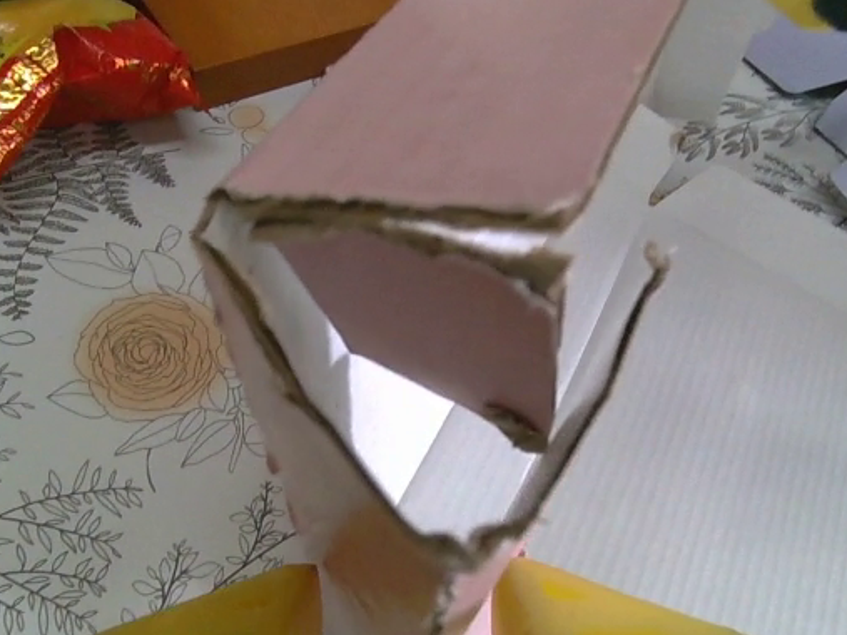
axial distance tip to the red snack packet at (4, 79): 5 in
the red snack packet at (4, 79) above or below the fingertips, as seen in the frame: above
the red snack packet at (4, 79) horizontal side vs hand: left
